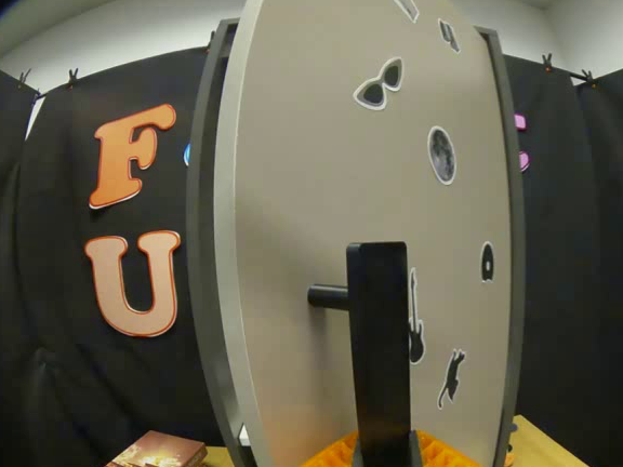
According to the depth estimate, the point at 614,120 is 31 inches from the camera.
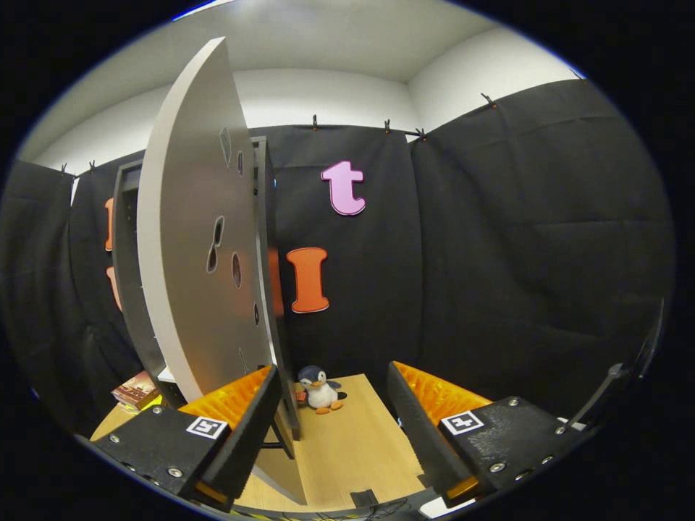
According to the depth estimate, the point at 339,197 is 37 inches from the camera.
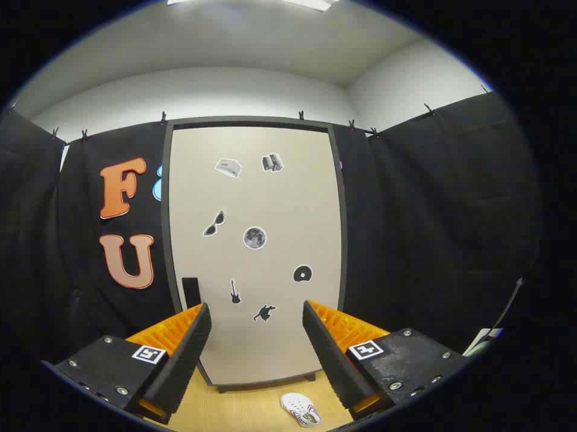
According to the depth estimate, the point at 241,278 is 13 inches from the camera.
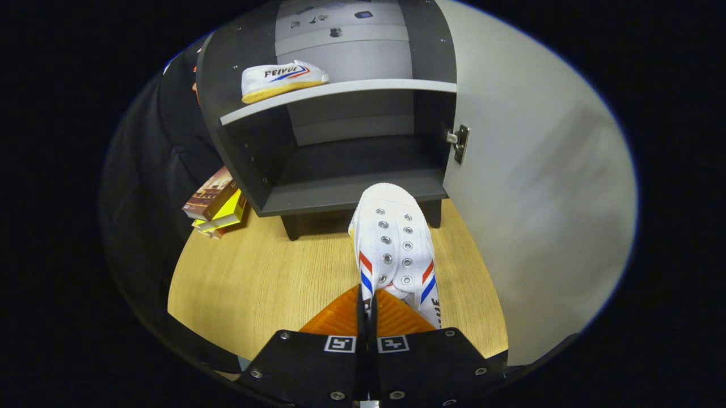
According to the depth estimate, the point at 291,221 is 15 inches from the camera.
